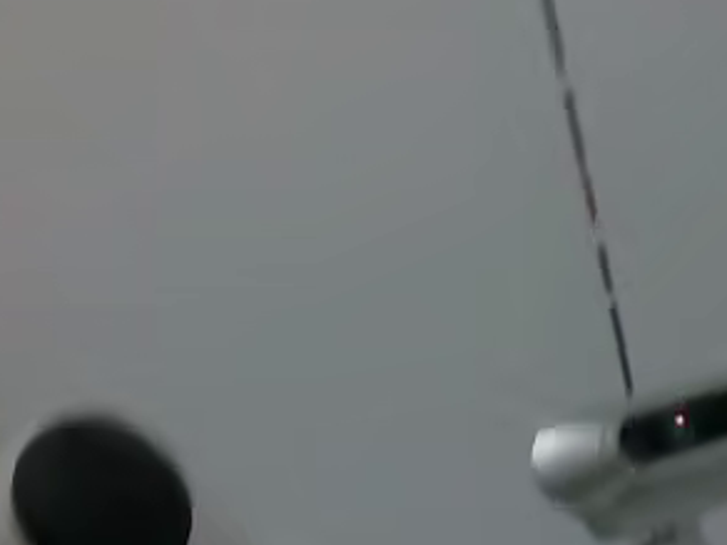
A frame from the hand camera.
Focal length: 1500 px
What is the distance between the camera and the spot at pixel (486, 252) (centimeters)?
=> Around 86.2 cm.
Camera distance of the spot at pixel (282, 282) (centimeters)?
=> Somewhere near 87.0 cm.
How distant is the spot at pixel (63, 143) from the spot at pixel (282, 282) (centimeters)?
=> Just about 15.0 cm.
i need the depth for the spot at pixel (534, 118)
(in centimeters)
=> It's about 87.1 cm away.
